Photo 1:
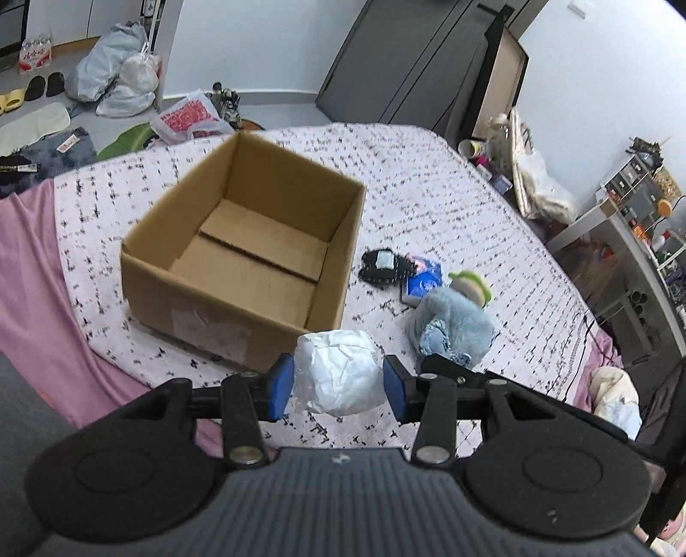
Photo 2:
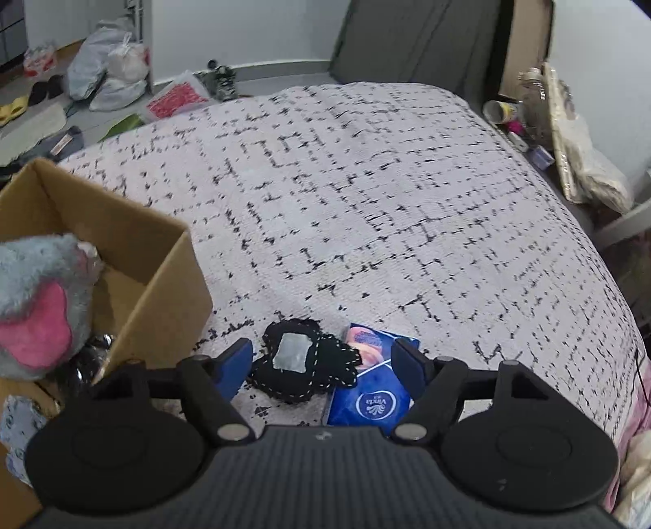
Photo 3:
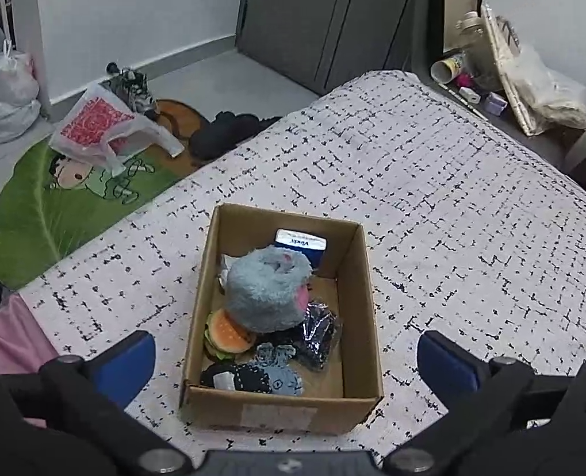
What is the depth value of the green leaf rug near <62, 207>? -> 103.9 cm
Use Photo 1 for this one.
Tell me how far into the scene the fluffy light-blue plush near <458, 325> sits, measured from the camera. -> 28.2 cm
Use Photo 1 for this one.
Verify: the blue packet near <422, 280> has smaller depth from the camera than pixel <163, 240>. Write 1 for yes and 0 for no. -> 0
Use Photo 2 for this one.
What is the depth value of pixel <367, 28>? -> 105.5 cm
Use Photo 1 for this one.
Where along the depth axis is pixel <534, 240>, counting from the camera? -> 65.4 cm
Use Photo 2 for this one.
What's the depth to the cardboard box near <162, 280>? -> 11.1 cm
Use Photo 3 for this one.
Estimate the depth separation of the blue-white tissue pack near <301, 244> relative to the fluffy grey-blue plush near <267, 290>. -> 7.3 cm
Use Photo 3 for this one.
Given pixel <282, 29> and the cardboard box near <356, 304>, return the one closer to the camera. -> the cardboard box near <356, 304>
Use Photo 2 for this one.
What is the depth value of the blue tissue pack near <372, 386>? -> 17.5 cm
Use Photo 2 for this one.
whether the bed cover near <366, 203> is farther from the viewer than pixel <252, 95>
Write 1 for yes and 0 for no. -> 0
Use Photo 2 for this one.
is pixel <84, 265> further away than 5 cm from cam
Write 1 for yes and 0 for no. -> 1
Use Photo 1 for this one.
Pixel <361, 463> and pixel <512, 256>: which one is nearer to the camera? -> pixel <361, 463>
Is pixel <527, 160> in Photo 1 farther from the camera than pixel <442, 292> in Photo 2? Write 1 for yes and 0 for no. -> 1
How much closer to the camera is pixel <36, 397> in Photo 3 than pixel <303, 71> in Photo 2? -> 120.0 cm
